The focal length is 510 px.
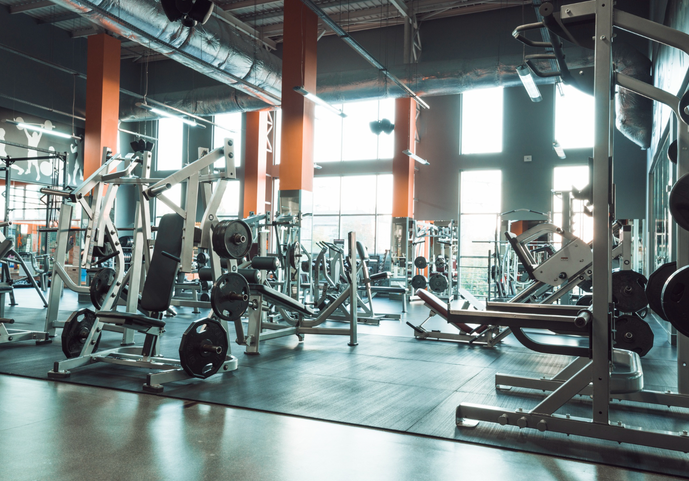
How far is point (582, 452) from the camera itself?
2393 millimetres

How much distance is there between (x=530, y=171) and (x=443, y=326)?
7.37m

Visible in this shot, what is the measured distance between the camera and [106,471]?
209 cm

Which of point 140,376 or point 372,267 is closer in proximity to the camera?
point 140,376

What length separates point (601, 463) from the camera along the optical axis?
89.2 inches

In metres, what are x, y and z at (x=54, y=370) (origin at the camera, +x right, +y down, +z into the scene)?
(-2.07, 0.93, 3.67)

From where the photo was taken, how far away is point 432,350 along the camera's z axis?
17.3ft

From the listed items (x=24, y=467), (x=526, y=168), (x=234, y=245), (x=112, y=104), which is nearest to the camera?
(x=24, y=467)

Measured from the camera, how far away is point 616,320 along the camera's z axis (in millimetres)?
4315

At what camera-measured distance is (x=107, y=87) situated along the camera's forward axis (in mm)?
10951

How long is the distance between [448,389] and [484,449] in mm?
1177

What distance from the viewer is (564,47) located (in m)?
8.89

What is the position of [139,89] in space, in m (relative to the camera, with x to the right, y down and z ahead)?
(-6.24, -4.59, 15.62)

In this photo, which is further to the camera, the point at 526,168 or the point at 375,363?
the point at 526,168

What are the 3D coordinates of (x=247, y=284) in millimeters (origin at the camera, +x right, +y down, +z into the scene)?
(-725, 326, 3825)

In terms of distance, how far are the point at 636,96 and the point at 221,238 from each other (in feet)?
22.3

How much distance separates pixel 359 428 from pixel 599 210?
64.4 inches

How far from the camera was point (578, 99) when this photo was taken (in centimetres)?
1268

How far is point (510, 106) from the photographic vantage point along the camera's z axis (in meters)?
13.3

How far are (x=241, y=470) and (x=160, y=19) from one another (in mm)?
7637

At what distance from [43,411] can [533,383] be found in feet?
9.84

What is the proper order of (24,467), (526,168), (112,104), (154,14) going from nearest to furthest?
(24,467), (154,14), (112,104), (526,168)

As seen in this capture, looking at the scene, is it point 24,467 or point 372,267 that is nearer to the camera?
point 24,467
